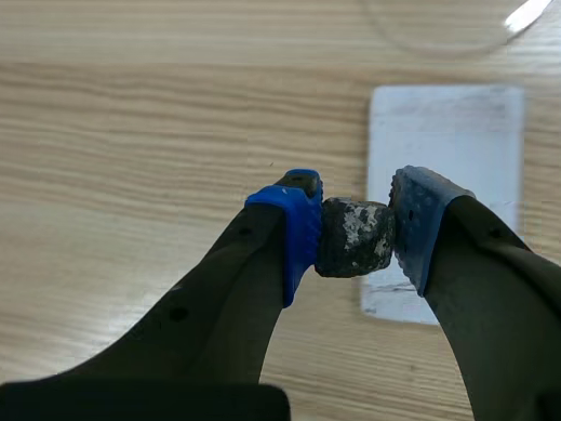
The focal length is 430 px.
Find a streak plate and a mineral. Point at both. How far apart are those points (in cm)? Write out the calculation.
Streak plate: at (445, 130), depth ≈ 17.2 cm
Mineral: at (352, 238), depth ≈ 12.6 cm
Difference in the image plane ≈ 5.6 cm
Depth difference = 17.2 - 12.6 = 4.6 cm
Total distance = sqrt(difference in the image plane^2 + depth difference^2) = sqrt(5.6^2 + 4.6^2) = 7.2 cm
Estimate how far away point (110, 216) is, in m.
0.227
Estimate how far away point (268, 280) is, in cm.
10.3
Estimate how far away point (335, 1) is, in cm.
19.7
